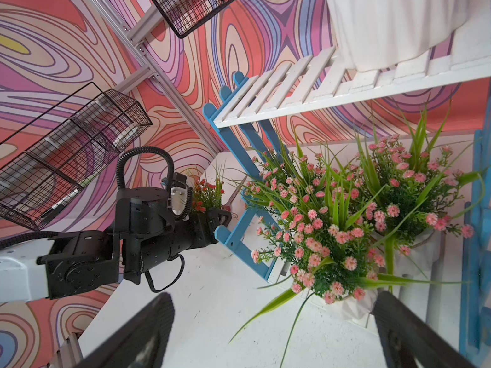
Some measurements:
**Question:** Give me the depth of the pink plant at <350, 263>. Measure in cm. Round it. Write numbers in words.
**Answer:** Twenty centimetres.

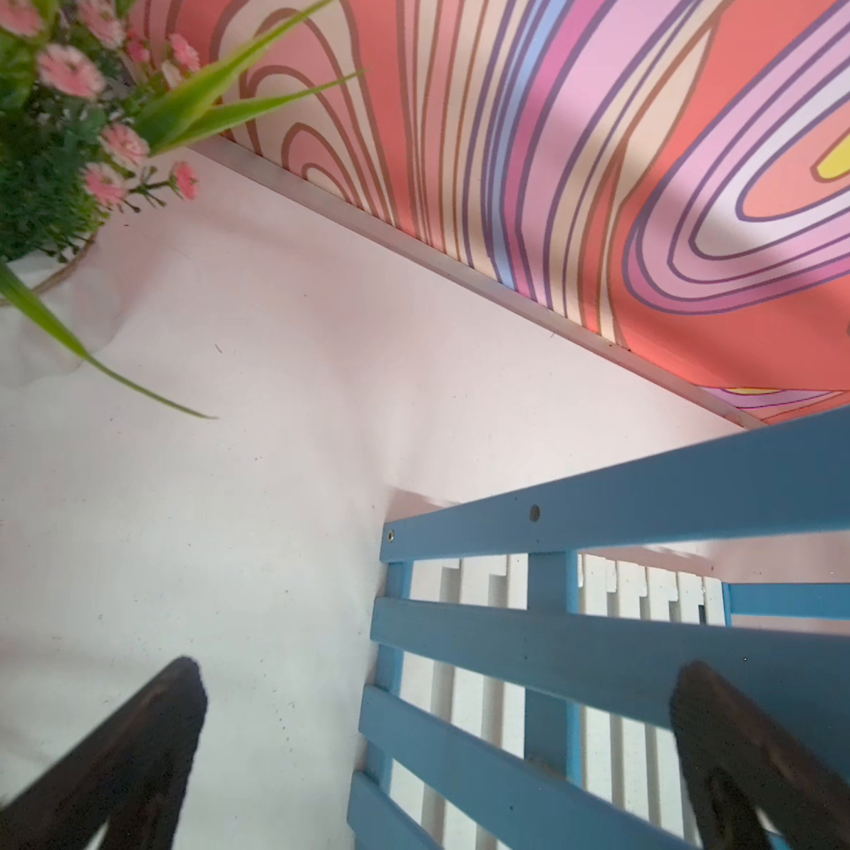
**Question:** Give me the depth of the pink plant at <70, 73>. Measure in cm. Round it. Write numbers in words.
**Answer:** Ten centimetres.

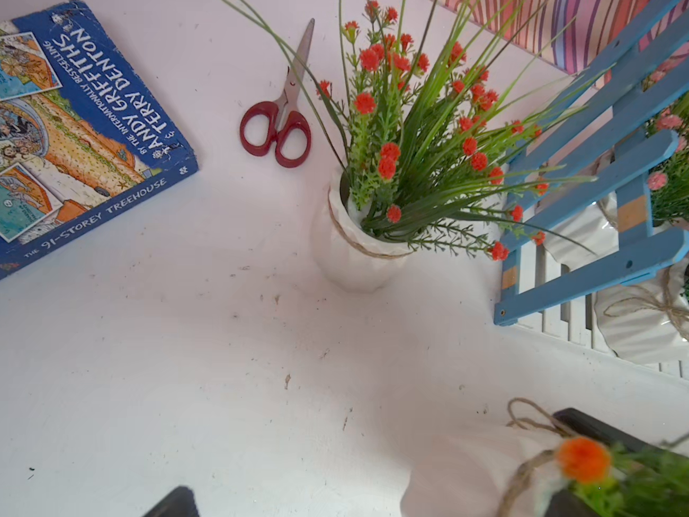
**Question:** Give me the depth of the blue book at <16, 136>. Measure in cm. Round it. Write numbers in words.
**Answer:** Twenty-four centimetres.

